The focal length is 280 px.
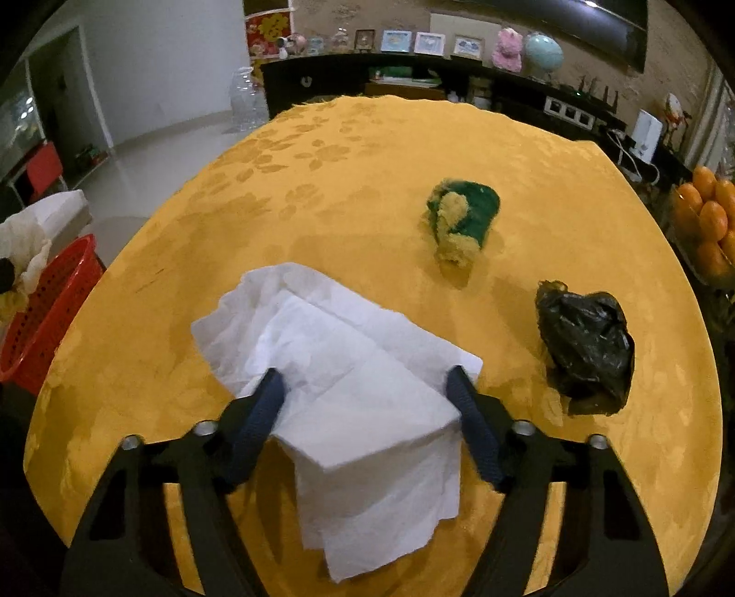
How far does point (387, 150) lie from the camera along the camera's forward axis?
0.257m

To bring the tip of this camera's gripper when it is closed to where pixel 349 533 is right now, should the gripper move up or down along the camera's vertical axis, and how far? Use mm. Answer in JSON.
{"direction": "down", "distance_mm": 46}

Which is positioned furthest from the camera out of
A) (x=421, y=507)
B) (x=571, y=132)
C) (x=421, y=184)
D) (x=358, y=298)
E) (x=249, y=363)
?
(x=571, y=132)

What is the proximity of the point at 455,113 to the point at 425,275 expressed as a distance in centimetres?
37.2

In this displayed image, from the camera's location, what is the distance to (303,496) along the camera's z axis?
0.282 ft

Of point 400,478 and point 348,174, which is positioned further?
point 348,174

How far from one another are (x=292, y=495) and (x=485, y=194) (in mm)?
191

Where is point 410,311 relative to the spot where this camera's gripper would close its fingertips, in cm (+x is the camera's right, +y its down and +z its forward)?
(2.1, -3.2, 1.3)

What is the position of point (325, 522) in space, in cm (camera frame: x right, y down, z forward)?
(-1.5, 8.0, 7.9)

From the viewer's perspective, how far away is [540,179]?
0.237 meters

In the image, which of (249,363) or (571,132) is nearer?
(249,363)

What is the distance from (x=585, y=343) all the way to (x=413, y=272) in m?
0.099

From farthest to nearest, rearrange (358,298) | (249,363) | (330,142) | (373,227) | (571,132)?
(571,132) > (330,142) > (373,227) > (358,298) > (249,363)

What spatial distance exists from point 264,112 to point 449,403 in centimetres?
193.6

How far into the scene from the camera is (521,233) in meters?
0.181

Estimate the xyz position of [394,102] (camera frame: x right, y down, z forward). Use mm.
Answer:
(48, -335, 387)

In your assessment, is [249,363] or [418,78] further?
[418,78]

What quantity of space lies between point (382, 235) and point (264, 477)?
0.150 meters

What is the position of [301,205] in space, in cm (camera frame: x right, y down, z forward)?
(-4.8, -7.3, 20.0)

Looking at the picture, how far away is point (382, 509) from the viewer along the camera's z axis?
81 mm

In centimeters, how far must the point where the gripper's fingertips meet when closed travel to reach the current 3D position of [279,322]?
5.0

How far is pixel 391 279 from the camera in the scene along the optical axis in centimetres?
15.5

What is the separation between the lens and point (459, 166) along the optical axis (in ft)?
0.790

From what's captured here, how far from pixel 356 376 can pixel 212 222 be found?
6.70 inches

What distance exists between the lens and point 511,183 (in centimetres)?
22.5

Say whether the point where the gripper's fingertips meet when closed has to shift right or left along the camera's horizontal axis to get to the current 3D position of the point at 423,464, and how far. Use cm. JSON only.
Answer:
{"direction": "right", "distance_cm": 2.0}

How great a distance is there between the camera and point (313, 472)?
0.086 metres
